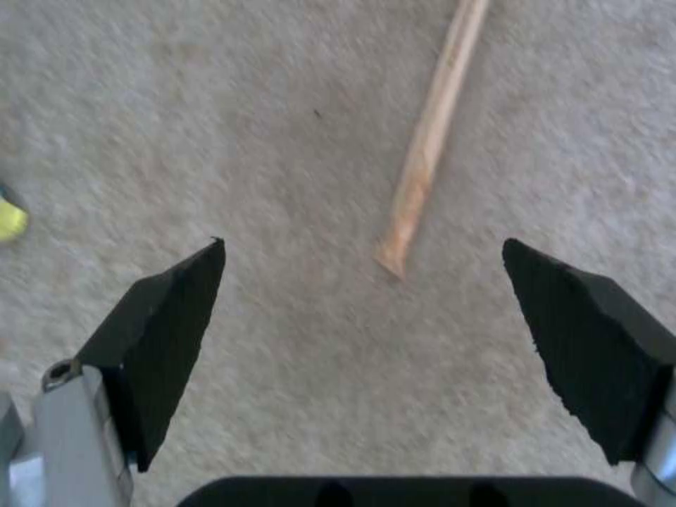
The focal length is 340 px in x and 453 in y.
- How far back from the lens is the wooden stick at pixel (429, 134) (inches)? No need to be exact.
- 9 inches or so.
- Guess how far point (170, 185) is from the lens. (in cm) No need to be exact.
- Somewhere near 24 centimetres.
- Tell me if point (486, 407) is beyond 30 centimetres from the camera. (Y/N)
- N
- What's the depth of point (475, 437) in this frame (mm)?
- About 230 millimetres from the camera.
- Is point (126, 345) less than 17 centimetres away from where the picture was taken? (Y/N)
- Y
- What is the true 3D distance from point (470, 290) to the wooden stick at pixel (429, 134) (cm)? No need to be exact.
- Straight line: 8 centimetres.
